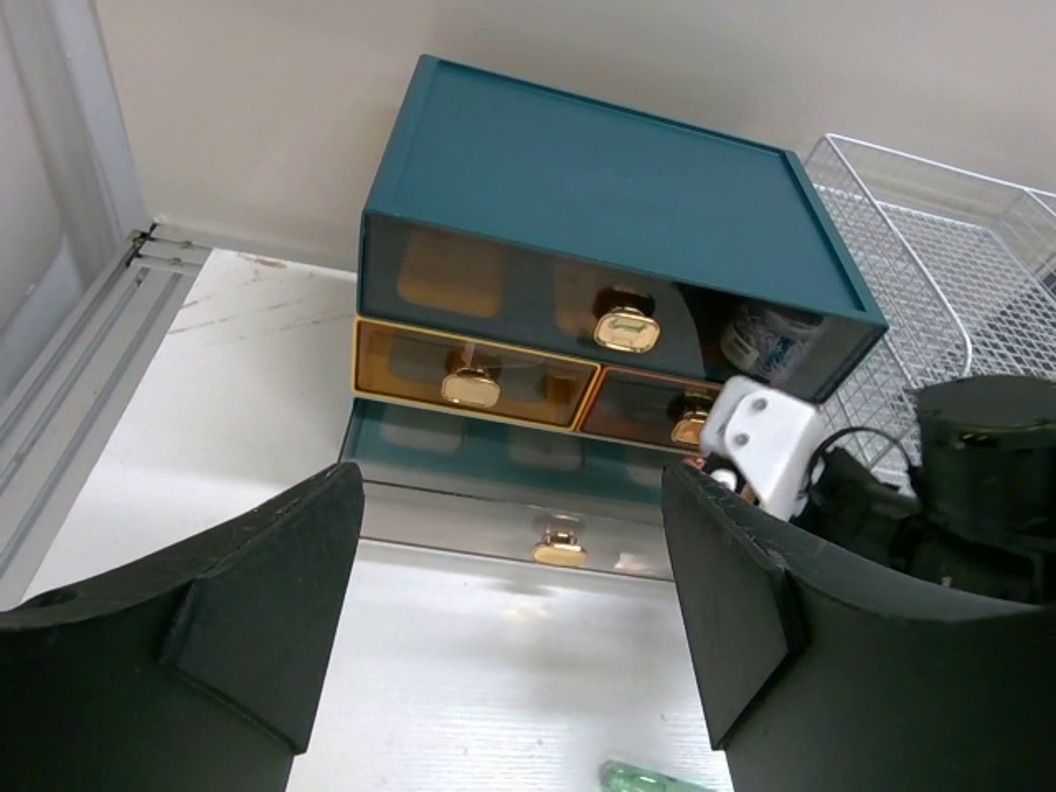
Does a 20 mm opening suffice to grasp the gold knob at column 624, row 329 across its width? no
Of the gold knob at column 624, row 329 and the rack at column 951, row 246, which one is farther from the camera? the rack
